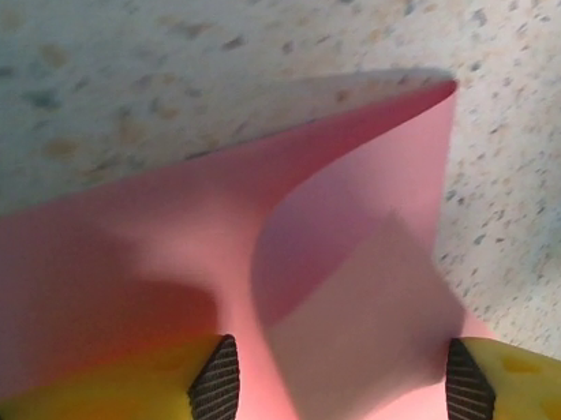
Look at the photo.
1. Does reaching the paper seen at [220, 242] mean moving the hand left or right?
I'm going with left.
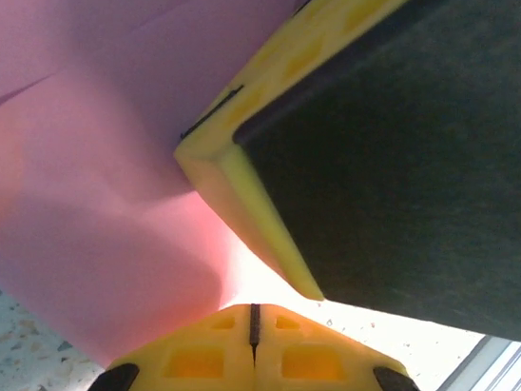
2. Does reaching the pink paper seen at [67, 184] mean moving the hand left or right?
I'm going with left.
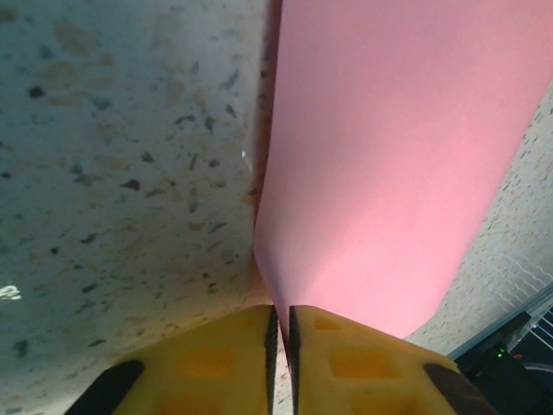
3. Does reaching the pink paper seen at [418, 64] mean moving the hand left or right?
I'm going with right.
